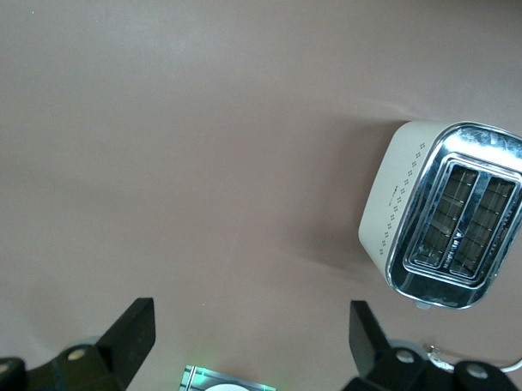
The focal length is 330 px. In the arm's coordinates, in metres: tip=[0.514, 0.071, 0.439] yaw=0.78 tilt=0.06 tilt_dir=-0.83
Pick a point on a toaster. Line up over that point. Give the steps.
Toaster: at (455, 185)
Going straight down, the gripper lands at: (269, 176)
Gap right in the image ≈ 0.258 m
Gap up in the image ≈ 0.006 m, ignoring height (the point only appears below the landing spot because of the viewpoint)
Image right, in the arm's axes = (cos(yaw), sin(yaw)) = (cos(0.78), sin(0.78)) = (0.711, 0.703)
Image up, in the arm's axes = (-sin(yaw), cos(yaw)) = (-0.703, 0.711)
Move = gap right * image right + gap up * image up = 0.258 * (0.711, 0.703) + 0.006 * (-0.703, 0.711) = (0.179, 0.186) m
New position = tip + move = (0.514, 0.071) + (0.179, 0.186) = (0.693, 0.257) m
Length of the move = sqrt(0.179^2 + 0.186^2) = 0.258 m
Lined up to begin with (within 0.02 m)? 0.258 >= 0.02, so no
